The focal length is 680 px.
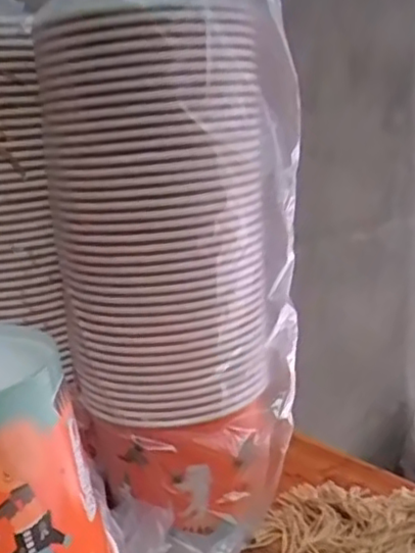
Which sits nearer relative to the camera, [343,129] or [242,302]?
[242,302]

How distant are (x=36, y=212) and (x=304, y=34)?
845 millimetres

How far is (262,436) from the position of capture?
56.7cm

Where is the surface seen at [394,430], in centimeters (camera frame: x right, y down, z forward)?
(43.2, 35.7, 158.2)

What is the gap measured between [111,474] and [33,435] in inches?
12.31

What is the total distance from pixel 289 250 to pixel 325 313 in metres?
0.94

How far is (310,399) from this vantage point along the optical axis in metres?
1.64

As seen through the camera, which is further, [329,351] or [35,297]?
[329,351]

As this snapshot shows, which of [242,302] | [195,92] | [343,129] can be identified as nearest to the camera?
[195,92]

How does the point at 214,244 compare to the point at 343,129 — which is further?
the point at 343,129

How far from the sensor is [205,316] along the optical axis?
1.714 ft

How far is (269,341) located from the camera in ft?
1.87

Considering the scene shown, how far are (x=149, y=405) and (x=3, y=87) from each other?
0.28 m

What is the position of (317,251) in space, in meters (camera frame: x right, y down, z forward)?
(0.217, -0.047, 1.393)

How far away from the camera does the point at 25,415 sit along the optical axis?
0.993 feet

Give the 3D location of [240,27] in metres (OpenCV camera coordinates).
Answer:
(0.024, -0.184, 0.539)

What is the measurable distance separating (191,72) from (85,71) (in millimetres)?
73

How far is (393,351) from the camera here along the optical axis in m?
1.51

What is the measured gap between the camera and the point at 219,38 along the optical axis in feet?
1.58

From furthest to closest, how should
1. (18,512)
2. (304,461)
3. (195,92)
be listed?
(304,461) > (195,92) > (18,512)

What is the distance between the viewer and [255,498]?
1.870 ft

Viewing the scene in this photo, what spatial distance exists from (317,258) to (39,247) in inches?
35.26

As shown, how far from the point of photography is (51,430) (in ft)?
1.03
